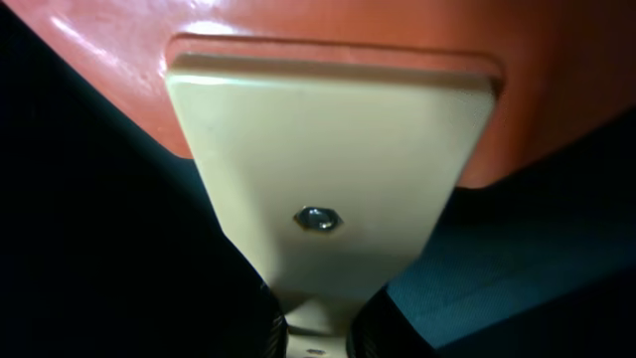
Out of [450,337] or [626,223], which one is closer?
[626,223]

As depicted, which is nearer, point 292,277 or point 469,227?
point 292,277

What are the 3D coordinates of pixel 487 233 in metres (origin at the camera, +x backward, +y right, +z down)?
(-0.107, 0.058, 0.019)

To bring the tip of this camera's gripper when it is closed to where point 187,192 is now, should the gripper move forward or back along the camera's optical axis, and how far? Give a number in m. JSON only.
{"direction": "forward", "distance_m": 0.024}

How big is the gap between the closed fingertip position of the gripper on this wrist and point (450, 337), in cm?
6.8

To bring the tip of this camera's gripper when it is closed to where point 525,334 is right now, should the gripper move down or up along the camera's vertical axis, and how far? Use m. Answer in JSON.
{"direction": "down", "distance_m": 0.023}

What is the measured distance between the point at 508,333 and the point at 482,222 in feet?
0.16

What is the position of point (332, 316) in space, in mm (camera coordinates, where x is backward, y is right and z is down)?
(-78, 4, 34)

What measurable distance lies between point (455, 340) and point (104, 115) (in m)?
0.15

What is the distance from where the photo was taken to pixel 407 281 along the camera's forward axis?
0.12m

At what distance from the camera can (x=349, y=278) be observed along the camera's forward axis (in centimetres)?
6.6

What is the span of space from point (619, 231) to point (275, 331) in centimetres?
10.9

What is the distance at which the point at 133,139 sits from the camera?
4.46 inches

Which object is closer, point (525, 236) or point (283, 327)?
point (283, 327)

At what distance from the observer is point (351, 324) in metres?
0.08

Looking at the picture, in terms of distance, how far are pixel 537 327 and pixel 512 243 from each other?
0.04 m

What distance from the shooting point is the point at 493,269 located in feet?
0.36

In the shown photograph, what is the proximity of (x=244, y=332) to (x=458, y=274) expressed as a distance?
84mm

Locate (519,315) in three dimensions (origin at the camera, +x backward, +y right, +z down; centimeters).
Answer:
(-11.5, 7.4, 5.0)

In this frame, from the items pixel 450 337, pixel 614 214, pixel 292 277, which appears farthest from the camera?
pixel 450 337

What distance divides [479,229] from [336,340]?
2.35 inches

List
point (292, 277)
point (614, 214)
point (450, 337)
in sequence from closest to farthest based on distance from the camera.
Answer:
1. point (292, 277)
2. point (614, 214)
3. point (450, 337)

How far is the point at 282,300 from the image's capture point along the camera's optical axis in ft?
0.24

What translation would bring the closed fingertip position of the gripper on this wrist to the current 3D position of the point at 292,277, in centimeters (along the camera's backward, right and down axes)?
(2.7, -0.4, -1.4)

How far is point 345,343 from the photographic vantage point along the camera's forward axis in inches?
3.45

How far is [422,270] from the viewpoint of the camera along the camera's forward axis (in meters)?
0.12

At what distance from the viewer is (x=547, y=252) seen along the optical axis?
103mm
